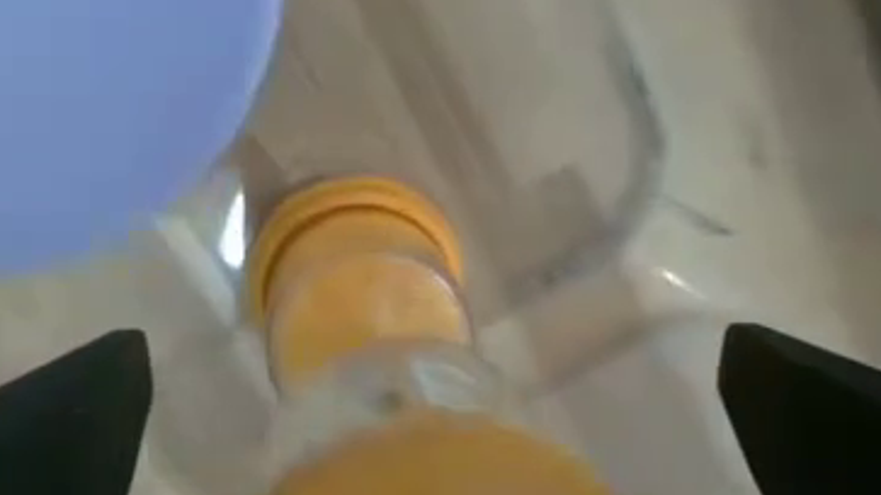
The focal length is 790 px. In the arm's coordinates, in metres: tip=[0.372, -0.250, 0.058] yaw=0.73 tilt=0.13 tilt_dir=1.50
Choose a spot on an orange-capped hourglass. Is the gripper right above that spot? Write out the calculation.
Orange-capped hourglass: at (374, 394)
Spot straight below the gripper: (453, 353)
Gap right in the image ≈ -0.014 m
Gap up in the image ≈ 0.008 m (measured in the arm's xy plane; from this camera angle, the point appears below the landing spot)
Image right, in the arm's axes = (cos(yaw), sin(yaw)) = (cos(0.73), sin(0.73)) = (0.745, 0.667)
Image up, in the arm's axes = (-sin(yaw), cos(yaw)) = (-0.667, 0.745)
Move = gap right · image right + gap up · image up = -0.014 · (0.745, 0.667) + 0.008 · (-0.667, 0.745) = (-0.016, -0.003) m
Target = tip + move = (0.372, -0.250) + (-0.016, -0.003) = (0.356, -0.253) m
Length of the move = √((-0.016)² + (-0.003)²) = 0.016 m
Lined up (within 0.02 m)? 0.016 < 0.02, so yes
